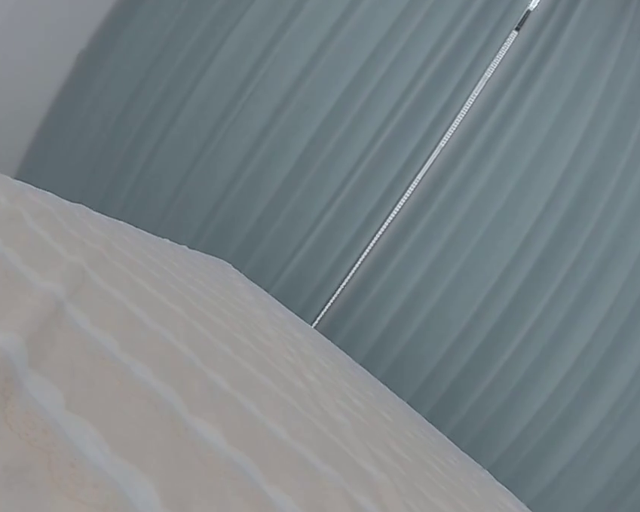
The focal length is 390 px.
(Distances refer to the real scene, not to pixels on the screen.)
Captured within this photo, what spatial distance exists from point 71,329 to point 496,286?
133.1 centimetres

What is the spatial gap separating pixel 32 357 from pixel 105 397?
0.133 ft

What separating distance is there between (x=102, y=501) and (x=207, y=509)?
0.165 feet

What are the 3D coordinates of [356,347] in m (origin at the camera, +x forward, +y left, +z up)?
(1.324, -0.128, -0.304)

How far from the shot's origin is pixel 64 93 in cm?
164.0

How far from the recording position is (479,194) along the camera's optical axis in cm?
136.0

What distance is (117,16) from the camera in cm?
163.3

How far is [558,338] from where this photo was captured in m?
1.258

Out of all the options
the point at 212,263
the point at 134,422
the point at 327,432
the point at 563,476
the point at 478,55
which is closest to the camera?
the point at 134,422

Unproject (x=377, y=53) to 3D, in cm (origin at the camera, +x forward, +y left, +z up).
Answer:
(147.7, -23.4, 75.6)

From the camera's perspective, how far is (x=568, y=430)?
1.209m

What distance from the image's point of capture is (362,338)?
1326 millimetres

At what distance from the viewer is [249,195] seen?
1.464 meters

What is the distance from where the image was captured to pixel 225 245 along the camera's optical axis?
4.739 feet

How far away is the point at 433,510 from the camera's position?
34.1cm

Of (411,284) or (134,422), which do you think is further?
(411,284)

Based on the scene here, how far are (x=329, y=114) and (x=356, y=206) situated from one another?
35.9 centimetres

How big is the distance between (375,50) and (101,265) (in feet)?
4.711

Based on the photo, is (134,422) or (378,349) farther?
(378,349)

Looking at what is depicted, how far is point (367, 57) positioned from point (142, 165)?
968 mm

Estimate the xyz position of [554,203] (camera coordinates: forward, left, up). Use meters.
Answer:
(1.323, -0.798, 0.209)

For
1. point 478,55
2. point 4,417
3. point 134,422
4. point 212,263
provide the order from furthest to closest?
point 478,55 → point 212,263 → point 134,422 → point 4,417

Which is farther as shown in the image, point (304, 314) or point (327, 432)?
point (304, 314)
